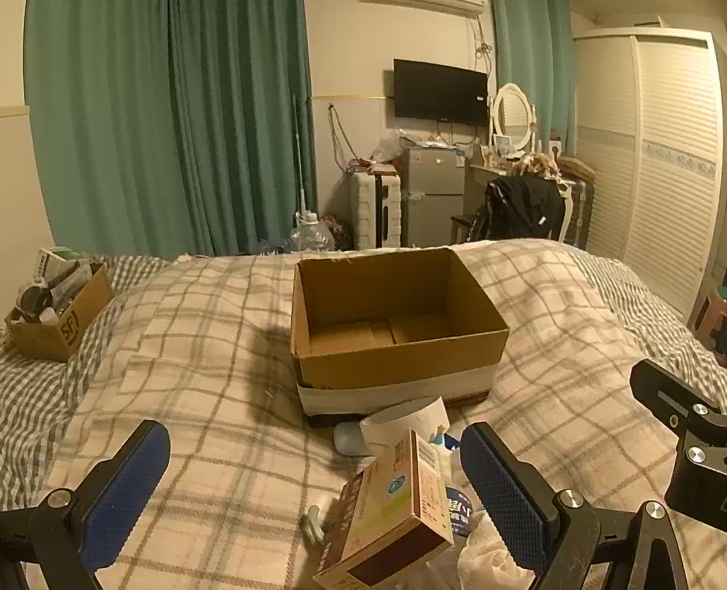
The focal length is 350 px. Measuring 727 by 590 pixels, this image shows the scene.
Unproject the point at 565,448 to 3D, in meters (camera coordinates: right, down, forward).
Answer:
(0.174, 0.121, 0.240)

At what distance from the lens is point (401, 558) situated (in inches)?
5.49

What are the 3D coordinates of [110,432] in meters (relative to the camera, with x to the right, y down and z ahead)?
(-0.229, 0.125, 0.244)

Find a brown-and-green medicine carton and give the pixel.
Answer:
(385, 521)

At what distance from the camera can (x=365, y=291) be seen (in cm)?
49.6

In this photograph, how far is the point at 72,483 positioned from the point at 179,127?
242.3 cm

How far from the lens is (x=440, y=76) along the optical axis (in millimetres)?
2147

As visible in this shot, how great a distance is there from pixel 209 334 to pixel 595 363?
1.524ft

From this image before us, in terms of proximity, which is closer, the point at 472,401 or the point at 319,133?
the point at 472,401

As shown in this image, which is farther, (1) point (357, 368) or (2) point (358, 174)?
(2) point (358, 174)

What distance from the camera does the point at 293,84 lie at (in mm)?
2114

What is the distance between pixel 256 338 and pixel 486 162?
7.766 ft

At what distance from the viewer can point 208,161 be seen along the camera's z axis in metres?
2.180

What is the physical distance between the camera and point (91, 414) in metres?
0.266

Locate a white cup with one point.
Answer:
(405, 423)

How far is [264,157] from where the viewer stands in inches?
89.47

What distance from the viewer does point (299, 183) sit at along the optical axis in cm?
242.8

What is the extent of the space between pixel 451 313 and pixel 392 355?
20.6 centimetres

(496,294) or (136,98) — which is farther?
(136,98)
